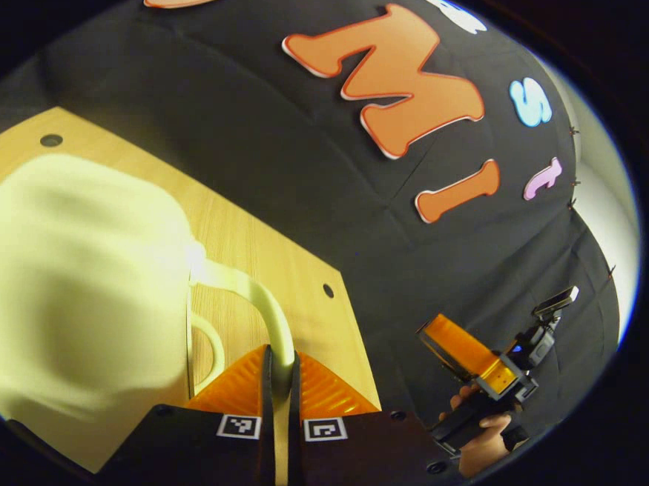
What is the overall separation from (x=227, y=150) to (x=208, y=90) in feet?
0.533

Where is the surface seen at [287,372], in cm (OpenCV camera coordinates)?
(-1.8, 8.0, 11.0)

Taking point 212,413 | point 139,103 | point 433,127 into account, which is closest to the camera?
point 212,413

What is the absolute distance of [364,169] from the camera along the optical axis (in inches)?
21.56

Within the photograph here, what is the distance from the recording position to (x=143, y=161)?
39.6cm

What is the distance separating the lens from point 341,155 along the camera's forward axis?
1.675 feet

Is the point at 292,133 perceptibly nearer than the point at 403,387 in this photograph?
Yes

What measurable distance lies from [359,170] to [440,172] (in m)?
0.216

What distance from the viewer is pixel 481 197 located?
1.829ft

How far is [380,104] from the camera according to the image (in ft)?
1.322

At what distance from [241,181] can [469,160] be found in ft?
1.919

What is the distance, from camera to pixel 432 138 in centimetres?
46.8

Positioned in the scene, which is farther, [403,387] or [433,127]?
[403,387]

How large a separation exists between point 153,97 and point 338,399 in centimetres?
56.9

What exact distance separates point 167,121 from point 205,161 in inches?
5.72

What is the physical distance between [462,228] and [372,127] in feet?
1.381

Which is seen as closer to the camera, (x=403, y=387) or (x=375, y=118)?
(x=375, y=118)

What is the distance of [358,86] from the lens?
1.192 ft

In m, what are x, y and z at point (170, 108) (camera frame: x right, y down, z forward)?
(-0.288, -0.318, 0.327)

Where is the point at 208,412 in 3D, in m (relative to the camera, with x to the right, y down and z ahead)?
(-0.036, 0.065, 0.053)

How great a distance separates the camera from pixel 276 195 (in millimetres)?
581

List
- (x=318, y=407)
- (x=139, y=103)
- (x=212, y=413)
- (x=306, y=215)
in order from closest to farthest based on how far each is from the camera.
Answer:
(x=212, y=413), (x=318, y=407), (x=139, y=103), (x=306, y=215)

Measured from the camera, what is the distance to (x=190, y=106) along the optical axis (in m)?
0.339
